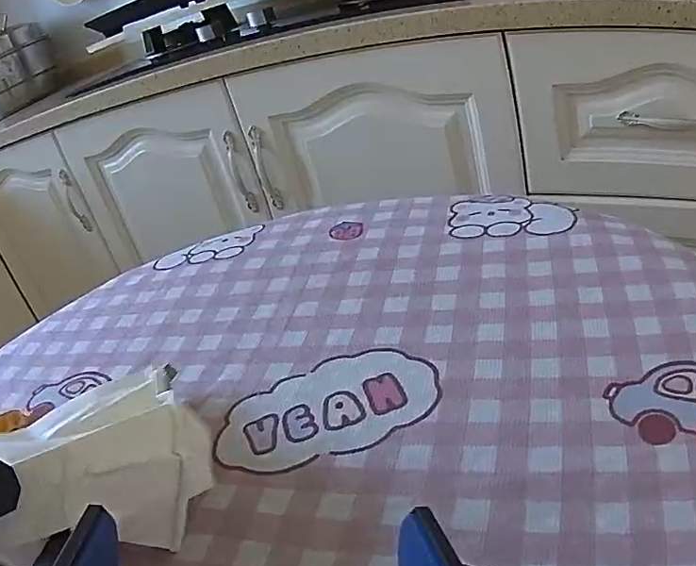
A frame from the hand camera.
How far back from the lens is pixel (348, 352) (centimeters)? A rough figure will do. Format: JSON
=> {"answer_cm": 27}
Estimate how far from the lens pixel (415, 141) is. Use centimeters. A rough figure will do. Format: JSON
=> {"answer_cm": 78}
Let me know the depth of pixel (370, 555). Use centimeters. A rough figure will do. Format: JSON
=> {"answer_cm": 18}
Is it the case that pixel (547, 155) is closer to the camera than pixel (97, 13)? Format: JSON
=> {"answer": true}
